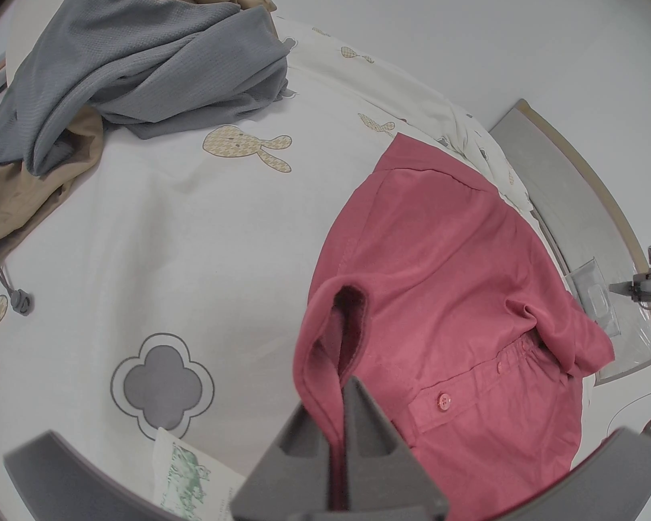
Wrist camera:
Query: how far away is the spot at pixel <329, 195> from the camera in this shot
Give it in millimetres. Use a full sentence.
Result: From the viewpoint of this photo, the spot at pixel <329, 195> is 172 millimetres away.
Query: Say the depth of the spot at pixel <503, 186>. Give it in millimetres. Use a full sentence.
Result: The distance between the lens and the spot at pixel <503, 186> is 488 millimetres.
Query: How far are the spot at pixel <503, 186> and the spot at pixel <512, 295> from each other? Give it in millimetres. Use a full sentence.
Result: From the spot at pixel <503, 186> to the spot at pixel <512, 295> it is 531 millimetres.
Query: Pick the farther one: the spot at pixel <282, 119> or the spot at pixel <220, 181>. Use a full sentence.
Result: Comparing the spot at pixel <220, 181> and the spot at pixel <282, 119>, the more distant object is the spot at pixel <282, 119>.
